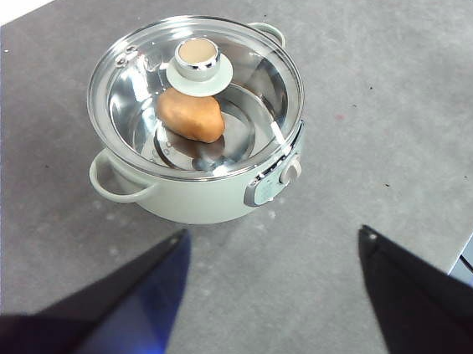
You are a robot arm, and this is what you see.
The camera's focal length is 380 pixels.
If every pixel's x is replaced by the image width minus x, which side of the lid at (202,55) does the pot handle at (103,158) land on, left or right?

right

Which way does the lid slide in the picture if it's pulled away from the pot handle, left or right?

right

